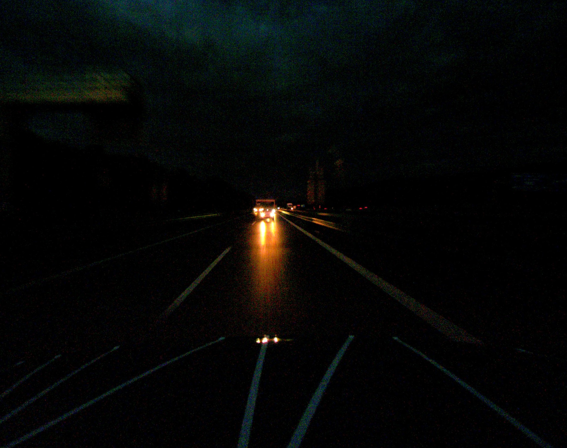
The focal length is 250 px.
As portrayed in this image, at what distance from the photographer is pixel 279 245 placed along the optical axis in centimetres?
1083

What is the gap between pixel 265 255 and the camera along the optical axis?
8702 mm

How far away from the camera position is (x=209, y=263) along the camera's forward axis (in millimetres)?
7495

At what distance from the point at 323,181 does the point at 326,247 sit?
16.0m

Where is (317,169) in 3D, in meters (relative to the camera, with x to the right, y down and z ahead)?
(3.33, -5.32, 24.49)

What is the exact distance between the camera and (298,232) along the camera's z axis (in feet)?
52.5

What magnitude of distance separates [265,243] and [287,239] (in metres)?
1.47

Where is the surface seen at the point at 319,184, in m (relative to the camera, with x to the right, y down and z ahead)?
(3.57, -3.98, 24.95)

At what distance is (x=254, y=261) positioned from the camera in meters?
7.79

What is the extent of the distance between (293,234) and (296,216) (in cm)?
1249

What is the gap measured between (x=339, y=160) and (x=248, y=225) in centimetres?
1163

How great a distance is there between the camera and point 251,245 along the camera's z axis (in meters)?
10.9

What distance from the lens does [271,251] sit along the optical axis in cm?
947

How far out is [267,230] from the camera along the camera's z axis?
59.0ft

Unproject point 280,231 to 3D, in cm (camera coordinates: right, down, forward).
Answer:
(-20, 50, 1683)

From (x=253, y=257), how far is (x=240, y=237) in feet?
19.3

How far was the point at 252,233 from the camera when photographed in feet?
52.5

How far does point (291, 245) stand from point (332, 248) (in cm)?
173
